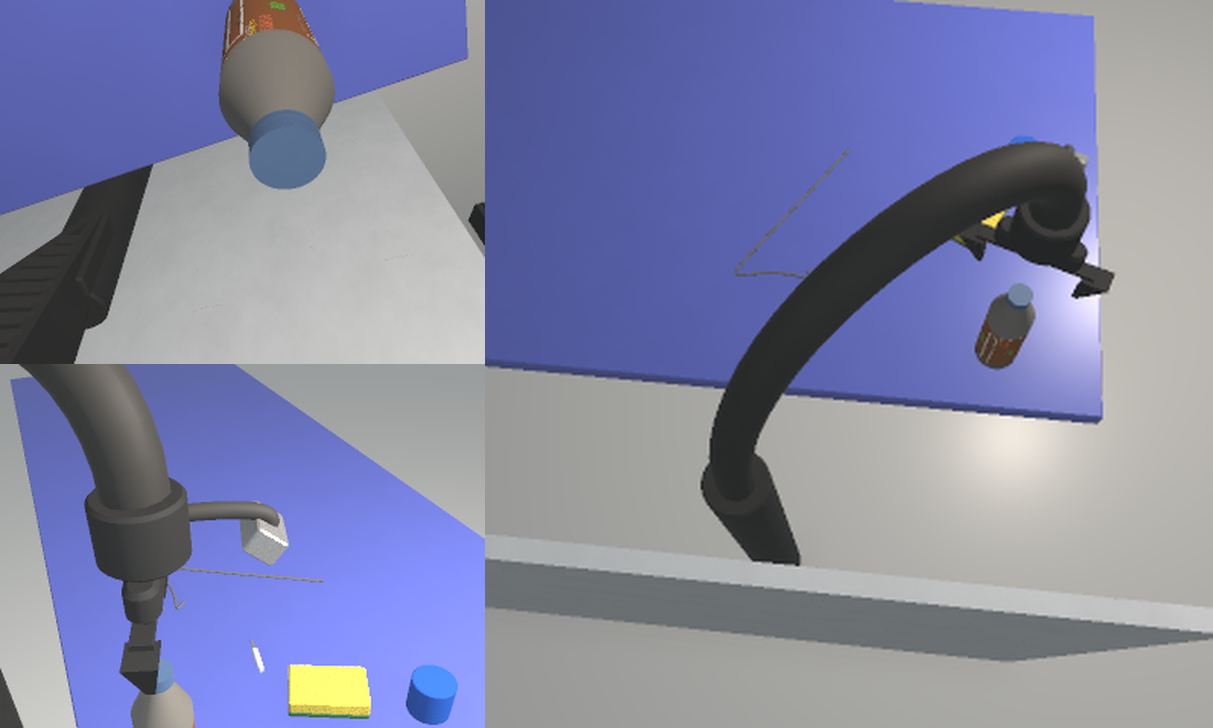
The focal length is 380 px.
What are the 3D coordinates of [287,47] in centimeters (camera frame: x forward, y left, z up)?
(16.6, -2.1, 6.1)

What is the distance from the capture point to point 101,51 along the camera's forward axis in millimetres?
291

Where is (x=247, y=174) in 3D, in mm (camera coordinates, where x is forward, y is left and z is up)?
(760, -12, 16)

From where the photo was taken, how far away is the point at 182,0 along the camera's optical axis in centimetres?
26.6

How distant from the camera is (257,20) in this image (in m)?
0.197

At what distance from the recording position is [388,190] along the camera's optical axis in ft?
1.929

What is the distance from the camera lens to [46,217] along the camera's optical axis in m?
0.936

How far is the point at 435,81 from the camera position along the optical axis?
1.033m

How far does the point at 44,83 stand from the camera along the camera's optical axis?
307 mm

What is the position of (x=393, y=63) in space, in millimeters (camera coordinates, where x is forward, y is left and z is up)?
(296, -123, 96)

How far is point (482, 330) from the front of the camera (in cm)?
40.1

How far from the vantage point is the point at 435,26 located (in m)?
0.276
